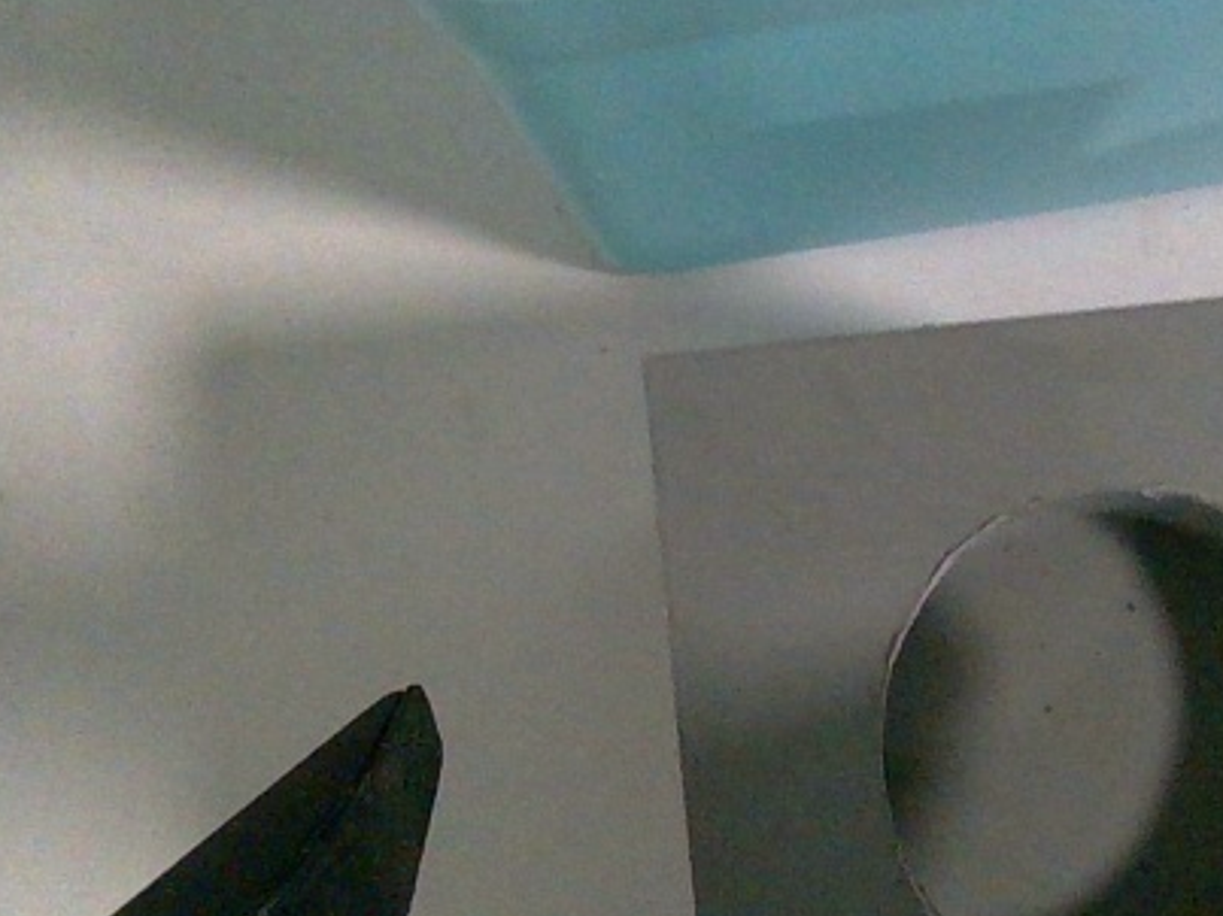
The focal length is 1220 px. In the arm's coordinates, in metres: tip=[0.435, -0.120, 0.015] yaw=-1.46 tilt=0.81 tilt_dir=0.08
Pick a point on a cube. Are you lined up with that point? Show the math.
Cube: at (830, 586)
Spot straight below the gripper: (877, 717)
Offset right in the image ≈ -0.005 m
Offset up in the image ≈ 0.013 m
Image right, in the arm's axes = (cos(yaw), sin(yaw)) = (cos(-1.46), sin(-1.46)) = (0.111, -0.994)
Image up, in the arm's axes = (-sin(yaw), cos(yaw)) = (0.994, 0.111)
Move = offset right × image right + offset up × image up = -0.005 × (0.111, -0.994) + 0.013 × (0.994, 0.111) = (0.012, 0.006) m
New position = tip + move = (0.435, -0.120) + (0.012, 0.006) = (0.447, -0.114) m
Distance to move = √(0.012² + 0.006²) = 0.013 m
Lined up (within 0.02 m)? 0.013 < 0.02, so yes
